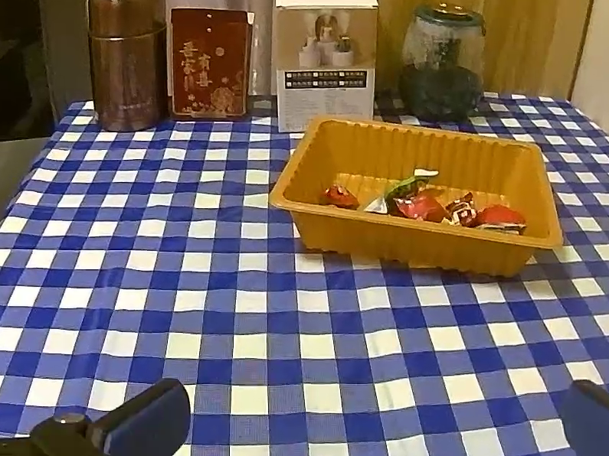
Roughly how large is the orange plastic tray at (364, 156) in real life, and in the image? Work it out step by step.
Real size ≈ 27.4 cm
Edges: (279, 178), (556, 214)
Apparent size = √((556 − 279)² + (214 − 178)²) = 279 px
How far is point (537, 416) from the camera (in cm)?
41.8
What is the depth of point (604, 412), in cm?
10.9
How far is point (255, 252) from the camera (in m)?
0.56
